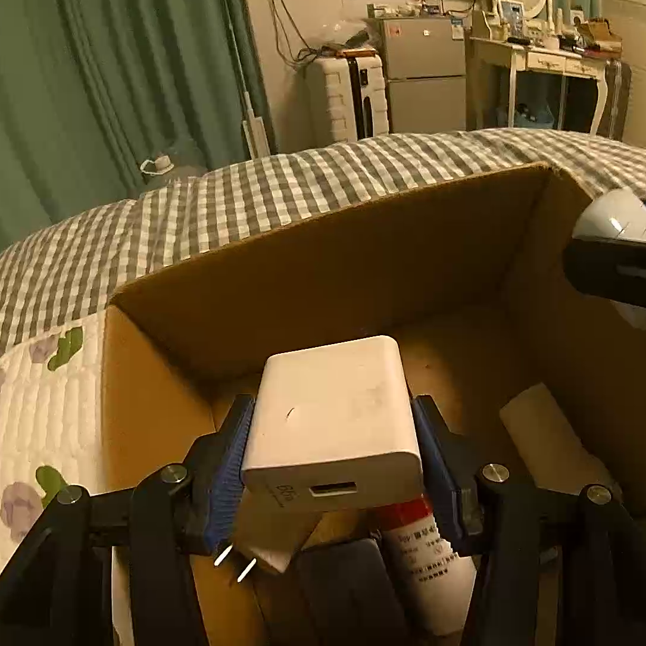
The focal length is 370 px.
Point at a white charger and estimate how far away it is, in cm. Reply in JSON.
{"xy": [332, 439], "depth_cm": 9.4}
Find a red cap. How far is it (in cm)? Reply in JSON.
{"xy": [388, 517], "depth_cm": 14.9}
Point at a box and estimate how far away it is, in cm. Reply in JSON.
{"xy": [454, 270], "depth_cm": 19.4}
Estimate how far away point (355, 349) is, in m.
0.123
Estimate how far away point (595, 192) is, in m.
0.277
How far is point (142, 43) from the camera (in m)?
1.314
